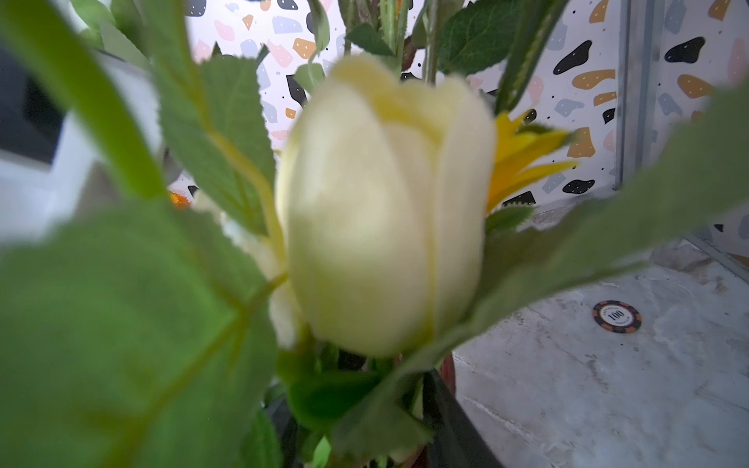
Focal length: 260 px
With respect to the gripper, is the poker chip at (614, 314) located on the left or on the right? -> Right, judging by the image.
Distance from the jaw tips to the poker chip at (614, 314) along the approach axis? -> That'd be 0.164 metres.
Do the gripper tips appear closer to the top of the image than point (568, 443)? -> Yes.
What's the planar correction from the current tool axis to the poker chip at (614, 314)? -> The gripper should go 0.274 metres right and 0.120 metres down.
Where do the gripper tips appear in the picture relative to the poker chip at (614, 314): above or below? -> The gripper tips appear below the poker chip at (614, 314) in the picture.
